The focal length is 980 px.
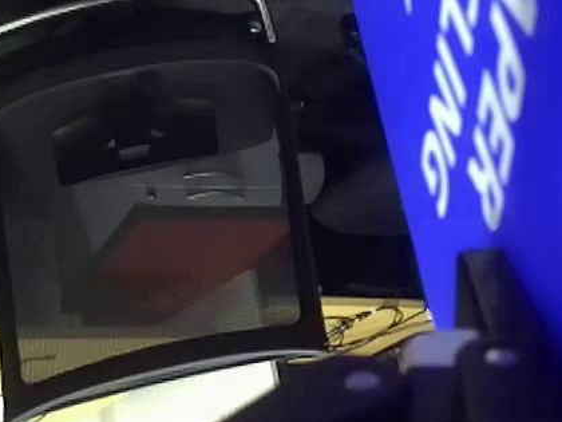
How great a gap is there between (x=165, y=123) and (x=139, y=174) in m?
0.101

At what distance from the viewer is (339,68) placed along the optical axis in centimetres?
263.5

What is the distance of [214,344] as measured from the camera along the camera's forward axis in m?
1.360

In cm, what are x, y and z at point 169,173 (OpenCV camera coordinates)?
(-18.9, -6.4, 169.5)

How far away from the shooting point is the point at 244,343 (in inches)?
53.67

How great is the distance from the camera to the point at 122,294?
1624 mm

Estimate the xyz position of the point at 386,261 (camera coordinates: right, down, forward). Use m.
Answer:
(0.298, 0.143, 2.749)

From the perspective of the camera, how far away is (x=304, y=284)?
1.473 meters

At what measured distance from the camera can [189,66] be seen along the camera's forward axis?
1.642m

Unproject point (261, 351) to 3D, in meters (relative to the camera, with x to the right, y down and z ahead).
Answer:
(-0.025, 0.193, 1.355)

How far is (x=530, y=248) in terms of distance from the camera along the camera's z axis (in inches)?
5.35

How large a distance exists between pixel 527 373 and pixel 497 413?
0.016m

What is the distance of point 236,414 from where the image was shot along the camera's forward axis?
0.375 ft

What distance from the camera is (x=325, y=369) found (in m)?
0.121
